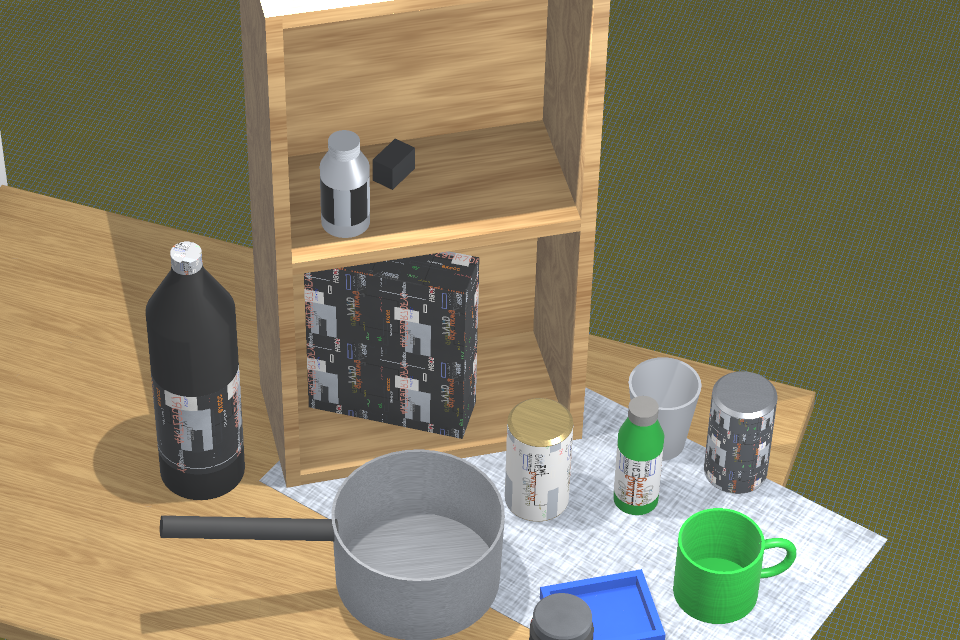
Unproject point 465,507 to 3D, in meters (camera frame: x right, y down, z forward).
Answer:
(-0.015, 0.190, 2.880)

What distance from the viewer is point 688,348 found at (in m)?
3.950

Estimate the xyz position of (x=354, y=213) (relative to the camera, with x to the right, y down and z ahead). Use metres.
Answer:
(-0.120, -0.102, 2.718)

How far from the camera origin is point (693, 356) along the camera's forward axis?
155.10 inches

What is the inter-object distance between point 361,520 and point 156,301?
315 mm

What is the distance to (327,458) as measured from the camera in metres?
2.945

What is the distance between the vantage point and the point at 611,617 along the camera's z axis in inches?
110.98

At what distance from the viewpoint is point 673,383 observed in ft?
9.732

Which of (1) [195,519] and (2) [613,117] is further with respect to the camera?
(2) [613,117]

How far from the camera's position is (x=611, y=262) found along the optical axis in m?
4.068

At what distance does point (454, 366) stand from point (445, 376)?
20 mm

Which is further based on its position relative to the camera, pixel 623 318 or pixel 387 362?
pixel 623 318

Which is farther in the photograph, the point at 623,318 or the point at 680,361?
the point at 623,318

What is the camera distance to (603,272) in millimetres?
4054

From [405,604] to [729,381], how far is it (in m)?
0.409

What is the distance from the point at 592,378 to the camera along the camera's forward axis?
120.25 inches

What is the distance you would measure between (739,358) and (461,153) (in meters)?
1.194
